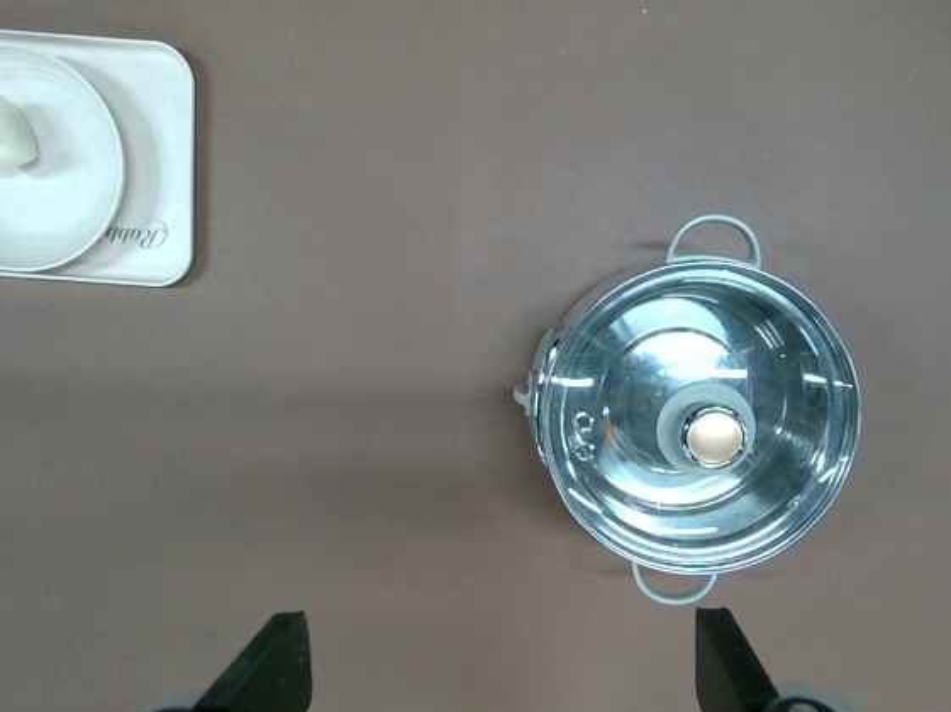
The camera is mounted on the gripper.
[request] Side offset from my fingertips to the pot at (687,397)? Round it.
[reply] Right by 11 centimetres.
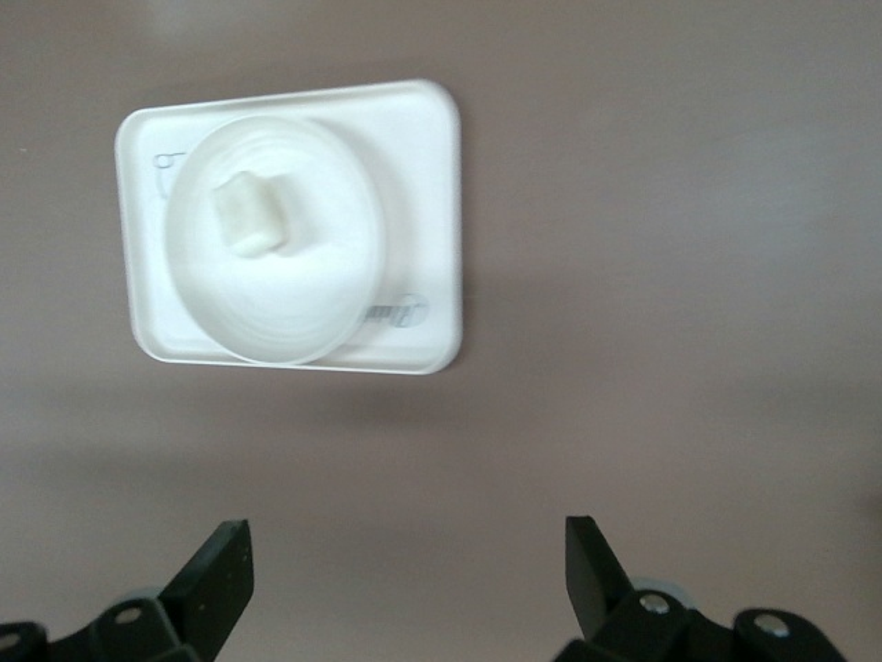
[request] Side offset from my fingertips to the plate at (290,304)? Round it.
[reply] Left by 12 centimetres.
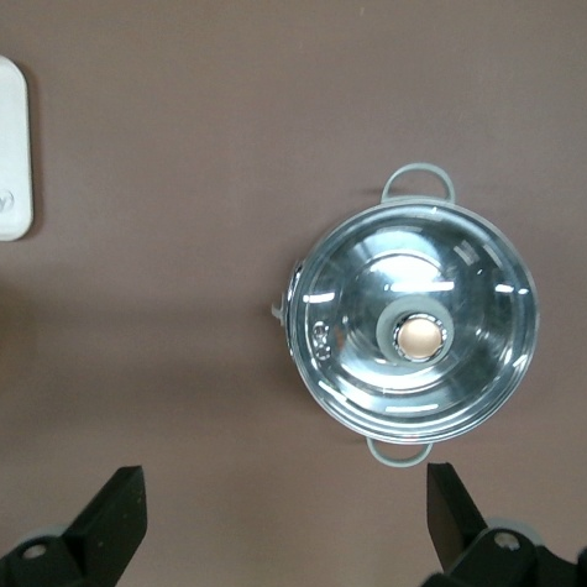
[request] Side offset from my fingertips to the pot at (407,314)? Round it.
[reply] Right by 9 centimetres.
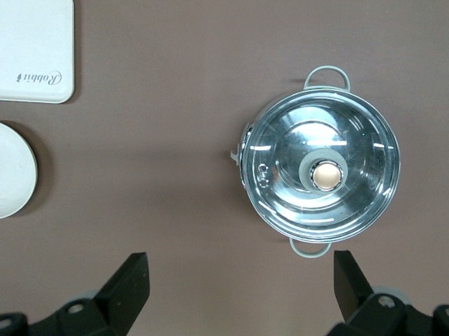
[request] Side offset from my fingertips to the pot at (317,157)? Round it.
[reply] Right by 9 centimetres.
